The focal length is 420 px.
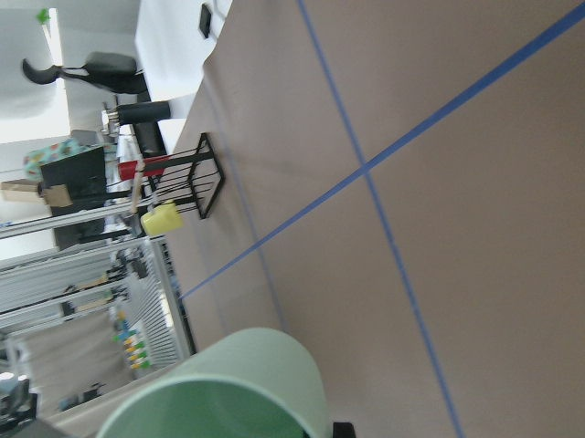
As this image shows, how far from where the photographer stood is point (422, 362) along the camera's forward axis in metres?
0.540

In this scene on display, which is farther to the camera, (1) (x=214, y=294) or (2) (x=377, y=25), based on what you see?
(1) (x=214, y=294)

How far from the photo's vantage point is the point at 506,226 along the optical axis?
397 mm

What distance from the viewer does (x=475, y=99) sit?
39.5 cm

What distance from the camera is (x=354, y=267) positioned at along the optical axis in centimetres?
62.0

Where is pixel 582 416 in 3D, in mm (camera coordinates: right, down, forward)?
(260, 179, 375)

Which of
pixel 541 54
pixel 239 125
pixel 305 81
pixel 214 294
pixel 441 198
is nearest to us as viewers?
pixel 541 54

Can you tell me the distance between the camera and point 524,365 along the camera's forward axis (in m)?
0.415

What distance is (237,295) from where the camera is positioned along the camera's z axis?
1075 millimetres

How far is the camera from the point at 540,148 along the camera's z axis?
354 millimetres

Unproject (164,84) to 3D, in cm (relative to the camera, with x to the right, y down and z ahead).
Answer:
(-47.3, -49.4, 156.1)

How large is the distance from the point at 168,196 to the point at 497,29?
1155 millimetres

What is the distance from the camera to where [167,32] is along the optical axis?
1415 millimetres

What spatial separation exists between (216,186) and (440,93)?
2.233 ft

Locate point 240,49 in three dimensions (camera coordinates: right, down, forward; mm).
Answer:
(-94, -304, 762)

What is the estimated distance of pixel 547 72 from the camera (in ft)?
1.103

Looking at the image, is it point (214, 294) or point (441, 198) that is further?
point (214, 294)

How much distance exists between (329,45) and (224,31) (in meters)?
0.331

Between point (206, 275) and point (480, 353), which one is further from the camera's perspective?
point (206, 275)

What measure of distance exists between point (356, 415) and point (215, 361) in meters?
0.607

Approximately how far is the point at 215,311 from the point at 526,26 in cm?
111.8

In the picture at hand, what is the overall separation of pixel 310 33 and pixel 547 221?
1.276ft

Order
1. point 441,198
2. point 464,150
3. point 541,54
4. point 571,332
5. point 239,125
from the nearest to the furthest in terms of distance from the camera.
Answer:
point 541,54, point 571,332, point 464,150, point 441,198, point 239,125
